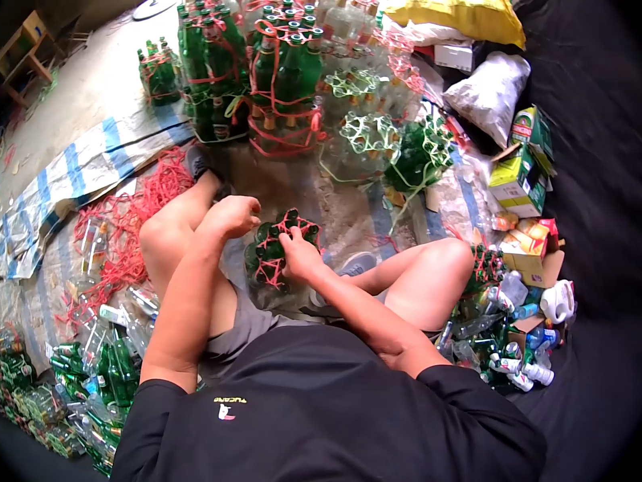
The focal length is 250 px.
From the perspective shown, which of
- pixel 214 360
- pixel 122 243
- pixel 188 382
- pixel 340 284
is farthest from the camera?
pixel 122 243

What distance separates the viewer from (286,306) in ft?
2.814

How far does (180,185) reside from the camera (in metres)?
0.806

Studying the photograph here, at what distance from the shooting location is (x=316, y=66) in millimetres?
523

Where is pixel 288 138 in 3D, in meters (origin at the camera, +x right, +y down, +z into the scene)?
(-0.112, -0.357, 0.802)

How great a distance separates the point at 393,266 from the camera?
594mm

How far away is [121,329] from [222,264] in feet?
1.769

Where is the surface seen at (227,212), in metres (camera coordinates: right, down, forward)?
(-0.161, -0.049, 0.405)

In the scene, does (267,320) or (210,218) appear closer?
(210,218)

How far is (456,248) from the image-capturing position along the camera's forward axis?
47.7 centimetres

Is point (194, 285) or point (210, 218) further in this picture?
point (210, 218)

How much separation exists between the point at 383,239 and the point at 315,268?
51.3 centimetres

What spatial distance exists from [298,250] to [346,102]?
1.922ft

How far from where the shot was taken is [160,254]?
351mm

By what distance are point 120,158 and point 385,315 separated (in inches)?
45.25

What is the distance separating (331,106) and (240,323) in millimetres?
770

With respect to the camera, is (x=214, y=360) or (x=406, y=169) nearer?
(x=214, y=360)

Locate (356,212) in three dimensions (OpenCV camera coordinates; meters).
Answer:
(0.137, -0.107, 0.939)

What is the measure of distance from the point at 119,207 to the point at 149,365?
2.705 feet

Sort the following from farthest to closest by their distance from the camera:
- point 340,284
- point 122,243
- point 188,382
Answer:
point 122,243 → point 340,284 → point 188,382

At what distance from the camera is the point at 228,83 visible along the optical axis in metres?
0.620

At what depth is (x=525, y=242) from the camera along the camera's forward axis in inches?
33.91

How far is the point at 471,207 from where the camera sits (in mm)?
1049
